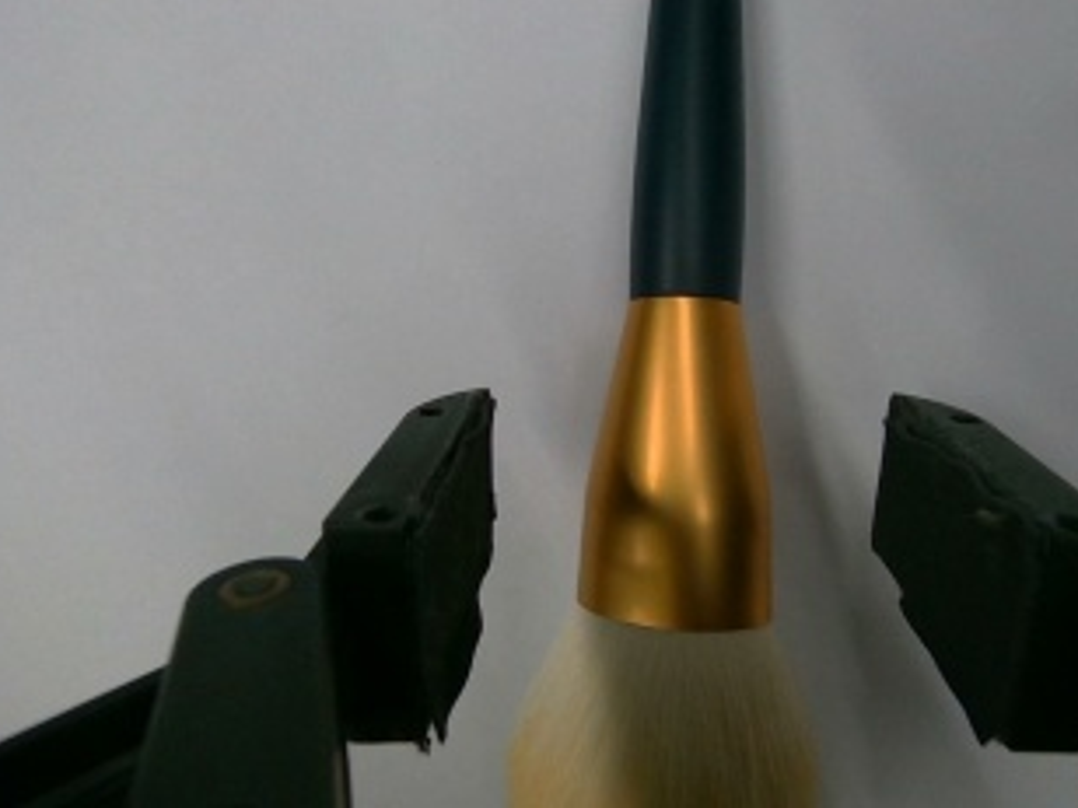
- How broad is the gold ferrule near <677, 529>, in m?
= 0.024
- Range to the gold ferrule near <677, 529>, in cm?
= 10.5
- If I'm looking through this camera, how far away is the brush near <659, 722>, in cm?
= 9.9
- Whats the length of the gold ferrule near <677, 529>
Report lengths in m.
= 0.046
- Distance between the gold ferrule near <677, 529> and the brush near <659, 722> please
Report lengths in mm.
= 25
